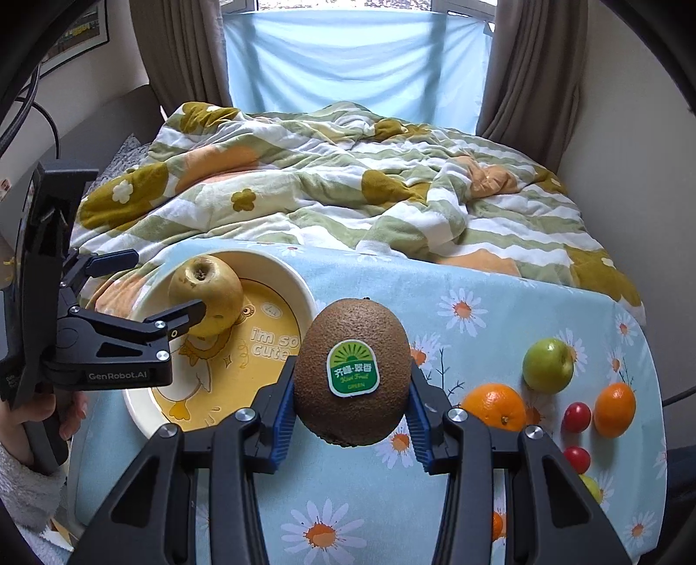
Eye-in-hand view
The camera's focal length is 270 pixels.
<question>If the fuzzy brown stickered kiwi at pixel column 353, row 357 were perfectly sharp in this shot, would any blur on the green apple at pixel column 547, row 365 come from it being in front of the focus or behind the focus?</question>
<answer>behind the focus</answer>
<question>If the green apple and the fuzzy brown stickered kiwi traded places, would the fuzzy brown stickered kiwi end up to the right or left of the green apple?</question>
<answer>right</answer>
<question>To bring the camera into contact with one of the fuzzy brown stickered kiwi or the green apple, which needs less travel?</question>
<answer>the fuzzy brown stickered kiwi</answer>
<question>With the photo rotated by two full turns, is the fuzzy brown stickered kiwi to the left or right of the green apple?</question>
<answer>left</answer>
